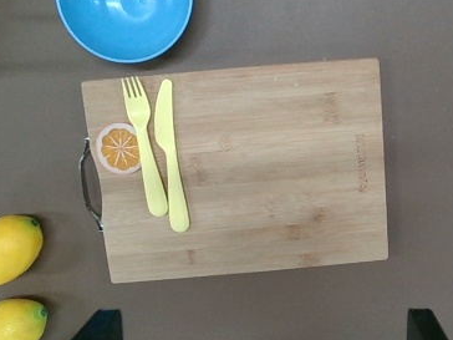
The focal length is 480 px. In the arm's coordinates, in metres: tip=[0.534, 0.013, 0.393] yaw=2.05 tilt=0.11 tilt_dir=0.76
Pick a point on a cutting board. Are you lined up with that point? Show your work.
Cutting board: at (280, 143)
Spot straight below the gripper: (277, 128)
Error right in the picture: about 0.004 m
Error up in the picture: about -0.019 m
Picture right, in the arm's axes = (cos(yaw), sin(yaw)) = (cos(2.05), sin(2.05)) = (-0.461, 0.887)
Picture up, in the arm's axes = (-sin(yaw), cos(yaw)) = (-0.887, -0.461)
Move = error right * picture right + error up * picture up = 0.004 * (-0.461, 0.887) + (-0.019) * (-0.887, -0.461) = (0.015, 0.012) m
New position = tip + move = (0.534, 0.013) + (0.015, 0.012) = (0.549, 0.025) m
Distance to move = sqrt(0.015^2 + 0.012^2) = 0.019 m
Lined up (within 0.02 m)? 0.019 < 0.02, so yes
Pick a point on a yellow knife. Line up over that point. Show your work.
Yellow knife: at (163, 110)
Spot straight below the gripper: (277, 128)
Error right in the picture: about -0.124 m
Error up in the picture: about 0.023 m
Picture right, in the arm's axes = (cos(yaw), sin(yaw)) = (cos(2.05), sin(2.05)) = (-0.461, 0.887)
Picture up, in the arm's axes = (-sin(yaw), cos(yaw)) = (-0.887, -0.461)
Move = error right * picture right + error up * picture up = -0.124 * (-0.461, 0.887) + 0.023 * (-0.887, -0.461) = (0.037, -0.121) m
New position = tip + move = (0.534, 0.013) + (0.037, -0.121) = (0.571, -0.108) m
Distance to move = sqrt(0.037^2 + (-0.121)^2) = 0.127 m
Already lined up (within 0.02 m)? 0.127 >= 0.02, so no
